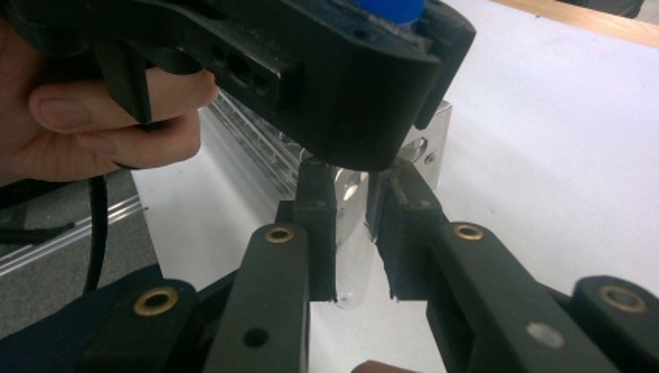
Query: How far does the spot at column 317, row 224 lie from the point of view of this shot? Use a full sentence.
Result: From the lens, the spot at column 317, row 224 is about 0.080 meters away.
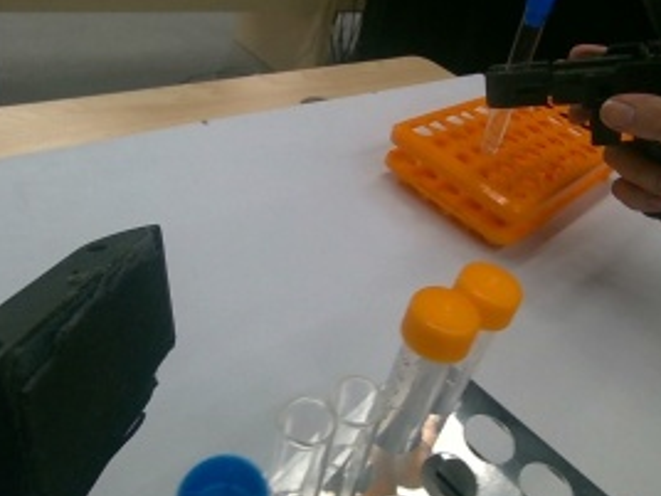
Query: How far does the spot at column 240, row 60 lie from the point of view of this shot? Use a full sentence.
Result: From the lens, the spot at column 240, row 60 is about 2.132 meters away.
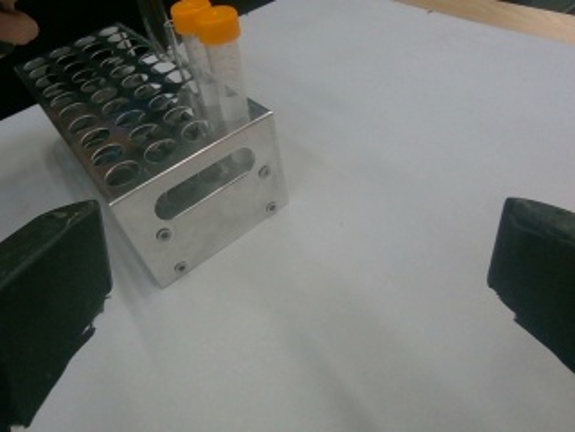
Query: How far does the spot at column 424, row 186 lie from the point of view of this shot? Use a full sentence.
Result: From the lens, the spot at column 424, row 186 is about 0.262 meters away.
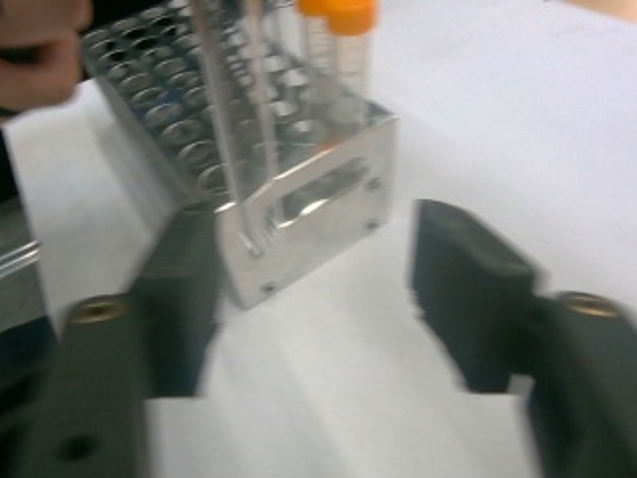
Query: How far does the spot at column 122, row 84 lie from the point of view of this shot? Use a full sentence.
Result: From the lens, the spot at column 122, row 84 is about 0.255 meters away.
